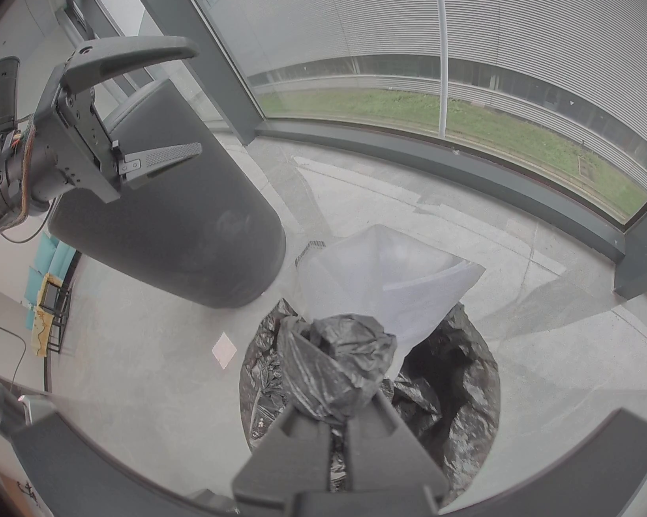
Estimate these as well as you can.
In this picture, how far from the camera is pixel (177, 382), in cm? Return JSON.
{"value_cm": 48.6}

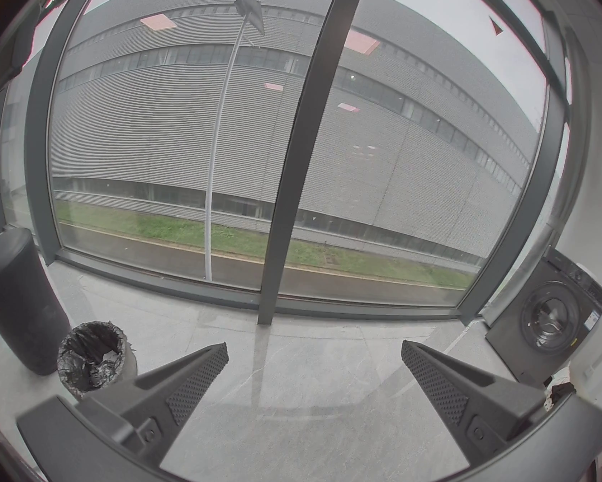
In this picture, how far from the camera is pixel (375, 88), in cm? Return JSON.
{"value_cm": 52.0}

